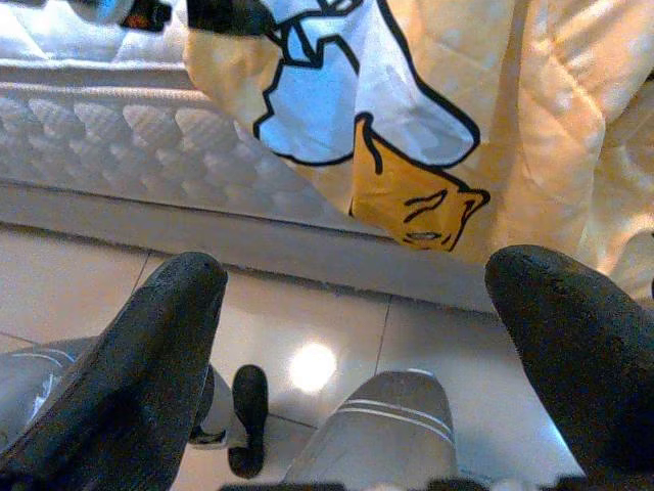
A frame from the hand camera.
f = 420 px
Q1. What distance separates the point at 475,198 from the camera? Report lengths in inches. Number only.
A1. 13.0

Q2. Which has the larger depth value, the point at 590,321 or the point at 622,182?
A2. point at 622,182

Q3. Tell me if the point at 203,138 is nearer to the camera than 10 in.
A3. no

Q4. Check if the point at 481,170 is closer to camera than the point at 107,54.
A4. yes

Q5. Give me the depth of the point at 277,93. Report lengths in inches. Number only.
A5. 13.0

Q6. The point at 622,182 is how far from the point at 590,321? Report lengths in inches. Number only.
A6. 11.2

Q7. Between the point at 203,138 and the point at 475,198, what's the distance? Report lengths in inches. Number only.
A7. 11.0

